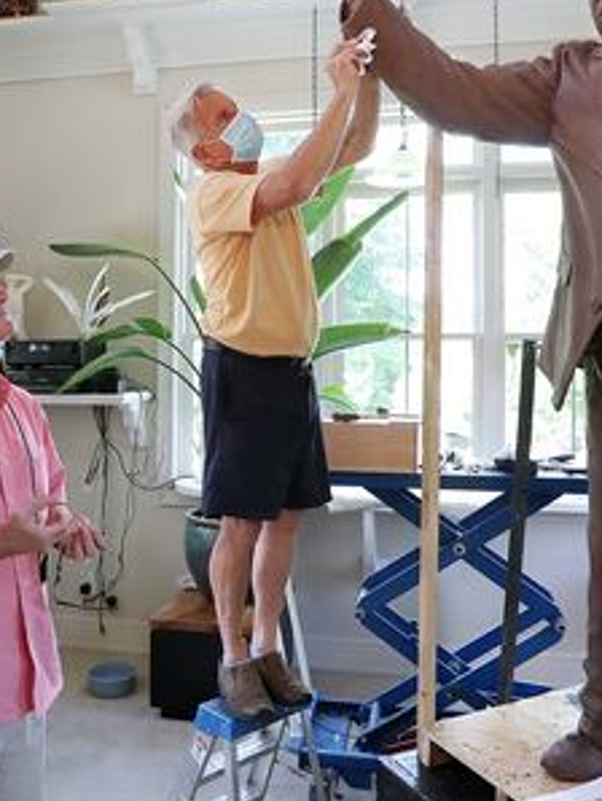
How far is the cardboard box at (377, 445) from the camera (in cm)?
260.0
